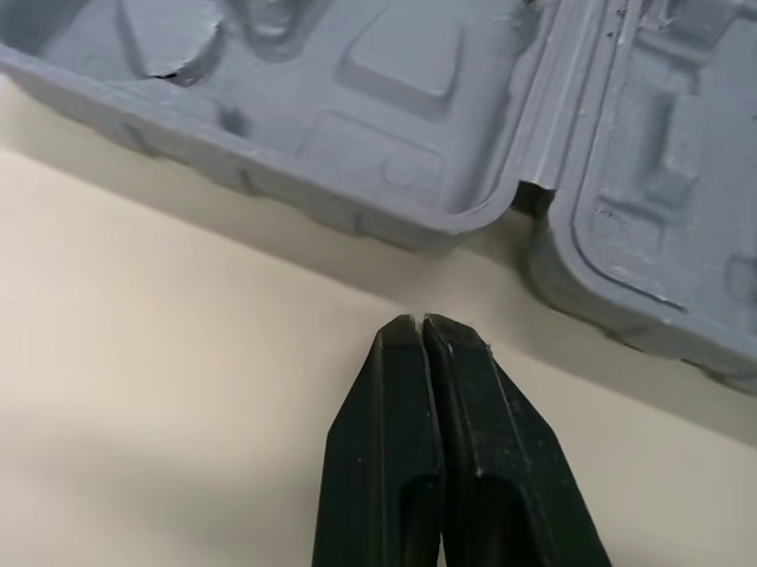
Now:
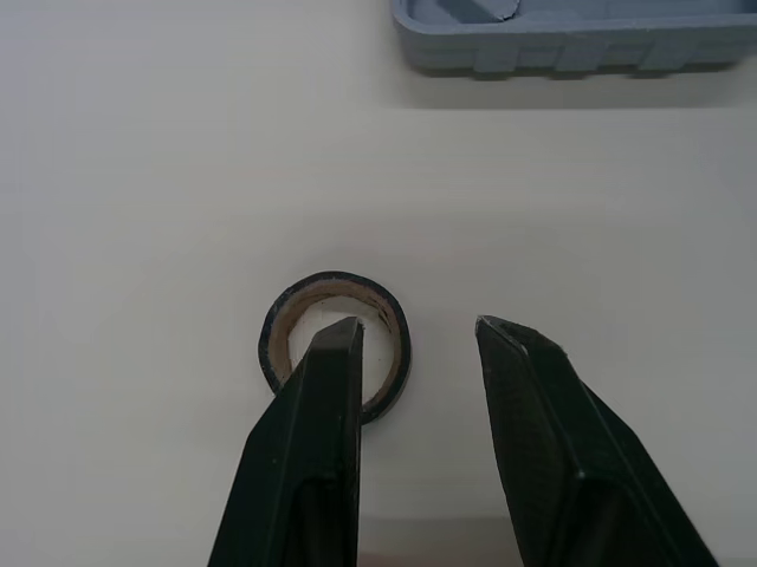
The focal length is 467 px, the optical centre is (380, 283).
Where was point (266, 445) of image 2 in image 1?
on the gripper
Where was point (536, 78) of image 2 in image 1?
[162, 169]
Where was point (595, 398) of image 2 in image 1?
on the gripper
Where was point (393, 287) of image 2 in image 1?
out of view
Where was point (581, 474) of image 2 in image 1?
on the gripper
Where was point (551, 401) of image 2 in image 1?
on the gripper
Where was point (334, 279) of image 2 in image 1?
out of view
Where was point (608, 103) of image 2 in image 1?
[232, 241]
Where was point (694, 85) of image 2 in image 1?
[355, 261]
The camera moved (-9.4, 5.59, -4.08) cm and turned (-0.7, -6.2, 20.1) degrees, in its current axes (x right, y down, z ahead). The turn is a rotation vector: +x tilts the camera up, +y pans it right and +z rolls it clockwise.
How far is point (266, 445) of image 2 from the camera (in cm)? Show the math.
Match in image 1: it moves with the camera, so can't triangulate
Estimated depth ≈ 6.3 cm
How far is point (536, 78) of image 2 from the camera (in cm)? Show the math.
Match in image 1: (162, 169)
Lens distortion: small
Without the rotation = (162, 169) rotated by (0.7, 6.2, -20.1) degrees = (194, 238)
Shift in x = 194 − 536 = -342 px
Pixels from centre = 194 − 380 = -186 px
Depth = (focal length × move right − pixels from centre × move ahead) / shift = (467 × (-9.4) − (-186) × (-4.08)) / (-342) = (-4389.8 − 758.88) / (-342) = -5148.68 / (-342) = 15.1 cm
